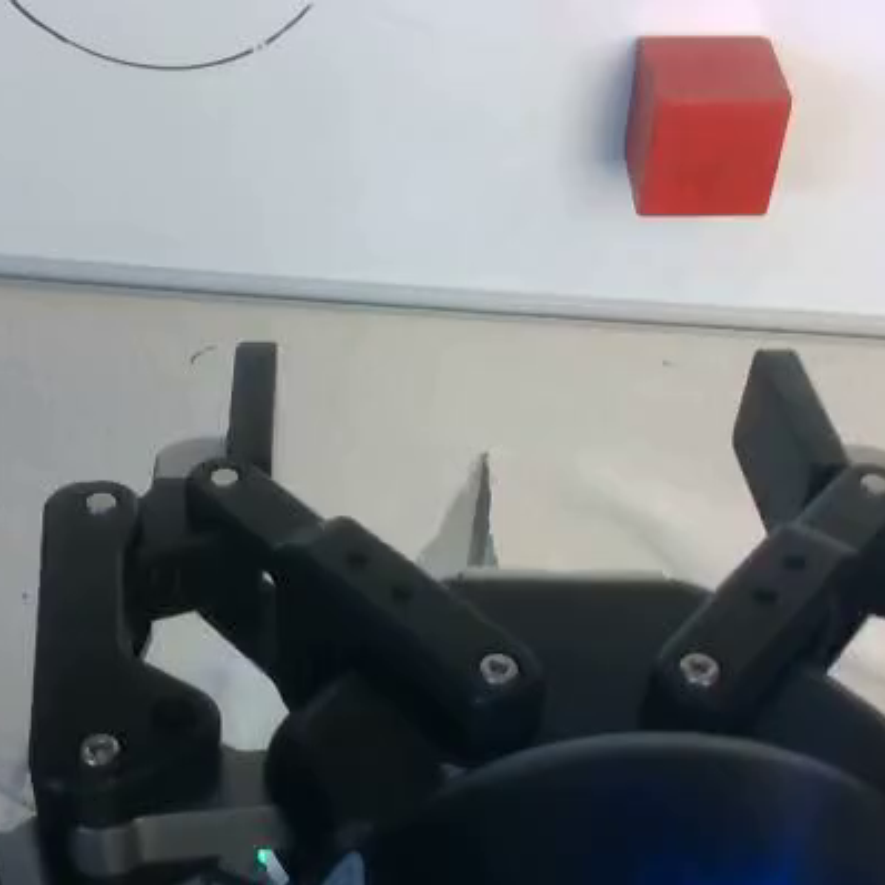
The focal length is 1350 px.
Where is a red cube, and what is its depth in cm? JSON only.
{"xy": [705, 125], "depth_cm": 49.5}
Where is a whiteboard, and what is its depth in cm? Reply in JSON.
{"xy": [296, 156], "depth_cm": 56.7}
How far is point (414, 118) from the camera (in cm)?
55.2
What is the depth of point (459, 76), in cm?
53.8
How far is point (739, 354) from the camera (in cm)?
64.5
